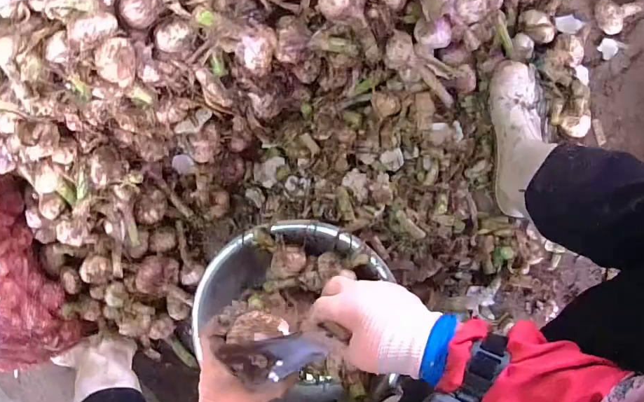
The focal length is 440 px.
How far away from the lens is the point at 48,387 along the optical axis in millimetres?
897

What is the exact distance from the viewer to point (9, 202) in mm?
654

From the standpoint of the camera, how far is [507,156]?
0.587 meters

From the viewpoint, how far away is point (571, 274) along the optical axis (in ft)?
2.150

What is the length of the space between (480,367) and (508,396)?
0.036 m

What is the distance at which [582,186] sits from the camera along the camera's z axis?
38.2cm

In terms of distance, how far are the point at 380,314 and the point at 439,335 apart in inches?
2.18

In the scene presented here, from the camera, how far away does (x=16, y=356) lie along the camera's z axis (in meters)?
0.646

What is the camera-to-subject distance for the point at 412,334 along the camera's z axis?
0.352 meters

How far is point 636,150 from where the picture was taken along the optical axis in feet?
2.027

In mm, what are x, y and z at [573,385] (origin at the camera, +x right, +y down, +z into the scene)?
(204, 151, 286)

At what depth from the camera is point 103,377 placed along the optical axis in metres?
0.652

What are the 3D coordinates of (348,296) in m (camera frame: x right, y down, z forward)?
(0.025, 0.087, 0.391)

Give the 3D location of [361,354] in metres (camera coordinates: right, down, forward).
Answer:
(0.036, 0.135, 0.365)
